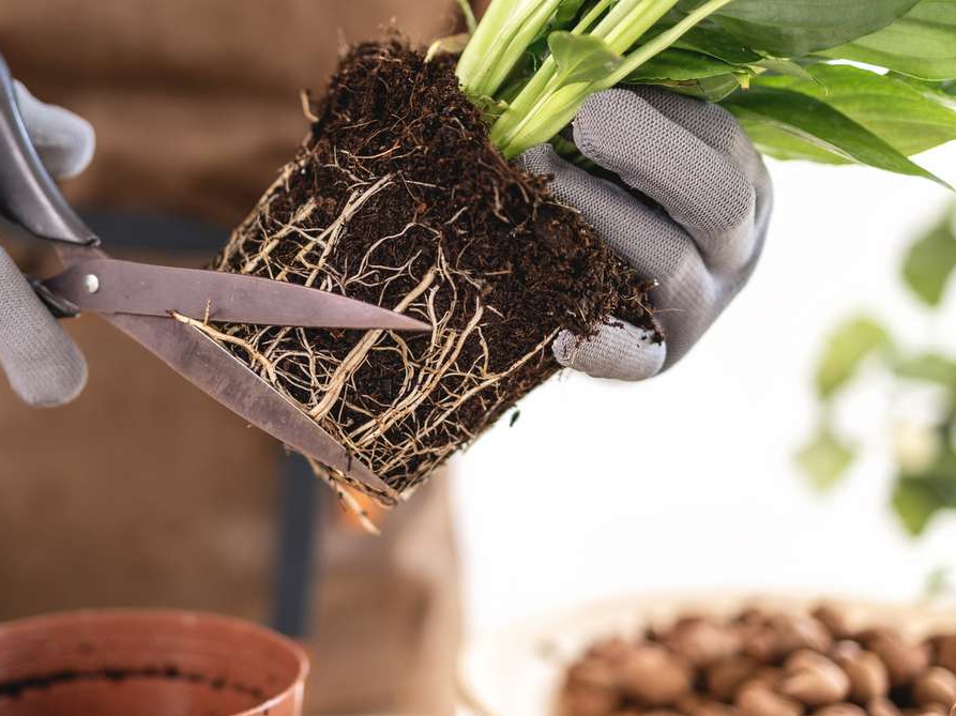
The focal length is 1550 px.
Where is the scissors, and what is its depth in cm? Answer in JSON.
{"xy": [136, 280], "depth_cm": 47.8}
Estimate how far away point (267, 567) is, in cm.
74.7
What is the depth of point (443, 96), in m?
0.462
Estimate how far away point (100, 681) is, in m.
0.540
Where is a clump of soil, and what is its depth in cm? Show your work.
Position in the image: (419, 260)
Edge pixels: (370, 45), (457, 448)
Span in the image = sqrt((457 - 370)**2 + (448 - 45)**2) = 412 px
Physical span ~ 12.5 cm
Depth = focal length * physical span / span in the image = 1550 * 12.5 / 412 = 47.0 cm
